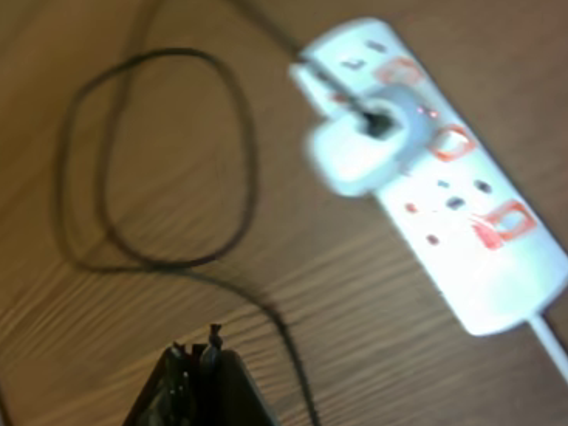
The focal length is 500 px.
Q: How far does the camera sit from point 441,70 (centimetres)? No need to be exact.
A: 34 centimetres
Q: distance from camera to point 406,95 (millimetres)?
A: 290 millimetres
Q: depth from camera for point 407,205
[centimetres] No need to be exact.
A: 32 centimetres
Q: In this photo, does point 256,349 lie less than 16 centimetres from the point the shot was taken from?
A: no
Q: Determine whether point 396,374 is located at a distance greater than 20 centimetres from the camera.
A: yes
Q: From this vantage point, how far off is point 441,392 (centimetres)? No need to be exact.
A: 33 centimetres
